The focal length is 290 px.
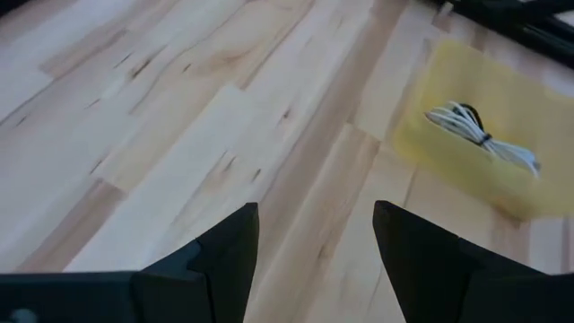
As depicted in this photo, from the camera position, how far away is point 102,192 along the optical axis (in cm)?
24.1

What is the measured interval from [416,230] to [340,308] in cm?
18.5

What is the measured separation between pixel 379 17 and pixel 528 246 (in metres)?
0.335

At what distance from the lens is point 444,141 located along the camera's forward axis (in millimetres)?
266

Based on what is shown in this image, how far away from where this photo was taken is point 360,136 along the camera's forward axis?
1.028ft

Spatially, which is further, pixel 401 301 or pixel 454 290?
pixel 401 301

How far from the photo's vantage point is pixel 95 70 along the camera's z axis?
0.289 m

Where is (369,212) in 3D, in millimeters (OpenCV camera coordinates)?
(76, 46, 277)

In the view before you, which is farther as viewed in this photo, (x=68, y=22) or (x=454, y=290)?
(x=68, y=22)

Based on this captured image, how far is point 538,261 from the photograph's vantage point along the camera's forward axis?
11.25 inches

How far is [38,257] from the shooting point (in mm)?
213

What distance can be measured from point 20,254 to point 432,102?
42.3cm

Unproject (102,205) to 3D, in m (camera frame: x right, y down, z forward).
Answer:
(-0.153, 0.034, 0.236)

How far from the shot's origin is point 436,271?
69 millimetres

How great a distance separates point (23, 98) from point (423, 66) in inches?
17.44

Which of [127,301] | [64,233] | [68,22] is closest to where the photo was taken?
[127,301]

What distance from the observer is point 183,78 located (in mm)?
305
